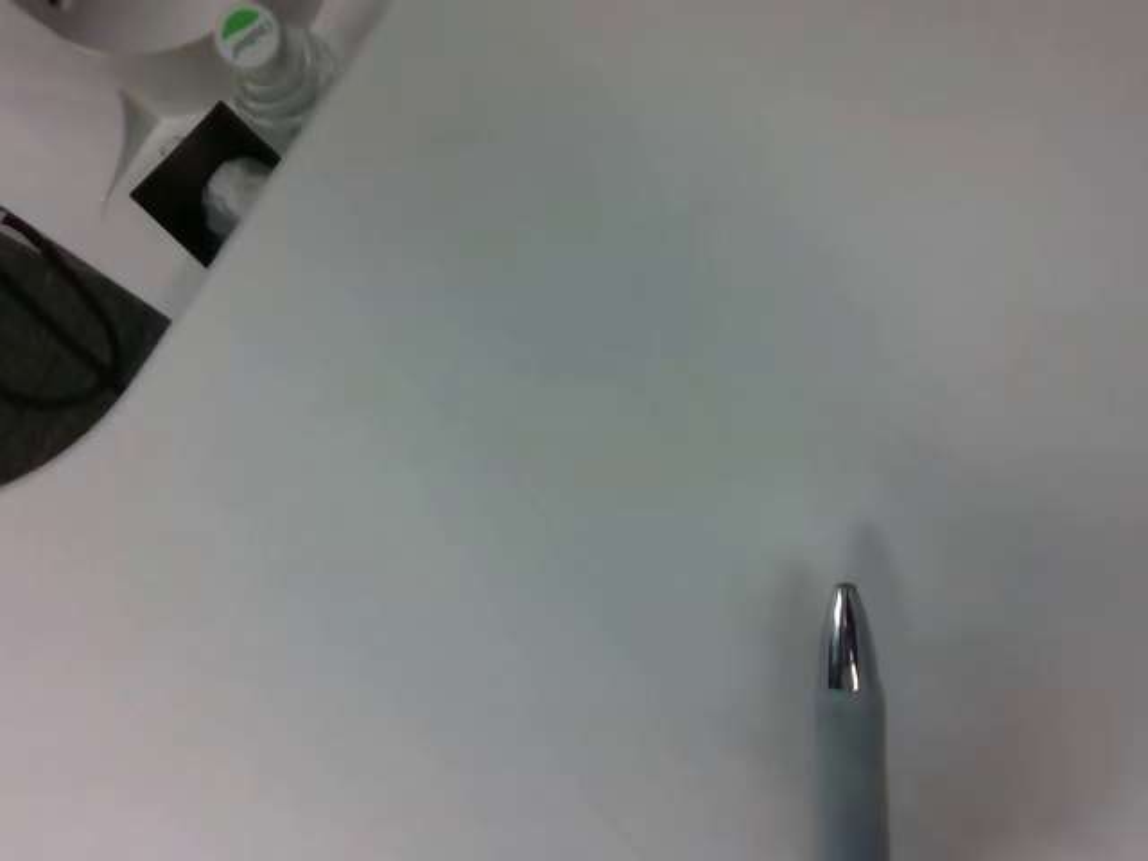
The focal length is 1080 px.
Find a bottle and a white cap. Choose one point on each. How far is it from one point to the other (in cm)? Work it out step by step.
Bottle: pixel (284, 67), depth ≈ 54.4 cm
White cap: pixel (248, 34), depth ≈ 52.4 cm
Offset across the image ≈ 1.4 cm
Depth offset = 54.4 − 52.4 = 2.0 cm
Distance = √(offset across the image² + depth offset²) = √(1.4² + 2.0²) = 2.4 cm
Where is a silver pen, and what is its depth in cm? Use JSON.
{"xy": [854, 673], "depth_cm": 19.2}
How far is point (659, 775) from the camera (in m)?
0.194
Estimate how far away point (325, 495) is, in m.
0.192
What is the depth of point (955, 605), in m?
0.195
